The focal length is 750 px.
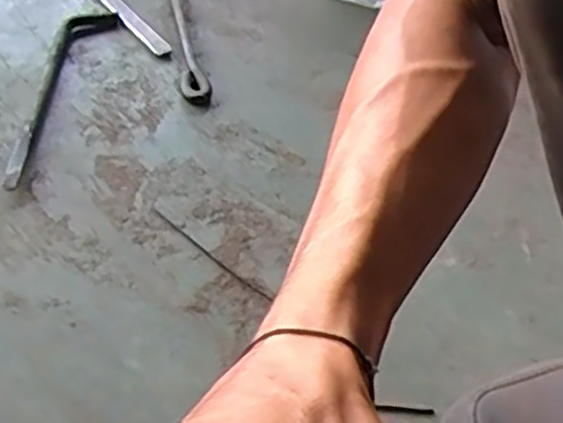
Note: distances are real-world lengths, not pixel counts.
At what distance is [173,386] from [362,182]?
0.832 feet

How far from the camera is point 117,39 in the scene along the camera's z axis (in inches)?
29.99

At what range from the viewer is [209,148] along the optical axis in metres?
0.659

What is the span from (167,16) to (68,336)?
41.6cm

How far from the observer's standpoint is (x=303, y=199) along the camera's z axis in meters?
0.626

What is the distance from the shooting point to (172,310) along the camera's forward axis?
527mm

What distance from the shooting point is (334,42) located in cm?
80.4

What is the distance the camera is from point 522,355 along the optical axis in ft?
1.745

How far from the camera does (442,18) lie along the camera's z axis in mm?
352

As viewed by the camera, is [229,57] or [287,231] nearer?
[287,231]

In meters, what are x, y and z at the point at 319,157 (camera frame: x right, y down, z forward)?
(0.034, -0.048, 0.666)

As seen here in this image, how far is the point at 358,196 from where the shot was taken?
0.280 meters

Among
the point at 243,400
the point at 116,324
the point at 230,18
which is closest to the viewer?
the point at 243,400

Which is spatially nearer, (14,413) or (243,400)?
(243,400)

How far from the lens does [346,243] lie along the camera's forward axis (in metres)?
0.261

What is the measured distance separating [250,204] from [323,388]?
0.417m

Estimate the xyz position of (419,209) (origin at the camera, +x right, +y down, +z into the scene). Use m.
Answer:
(0.055, -0.001, 0.303)

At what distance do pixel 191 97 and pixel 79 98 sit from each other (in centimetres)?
10.3

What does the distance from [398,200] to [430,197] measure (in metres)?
0.033

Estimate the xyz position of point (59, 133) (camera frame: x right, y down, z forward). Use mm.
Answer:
(-192, -68, 643)

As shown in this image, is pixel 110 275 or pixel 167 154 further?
pixel 167 154

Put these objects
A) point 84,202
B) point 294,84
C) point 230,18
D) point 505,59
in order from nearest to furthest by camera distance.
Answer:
1. point 505,59
2. point 84,202
3. point 294,84
4. point 230,18

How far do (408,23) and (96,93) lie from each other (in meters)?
0.411
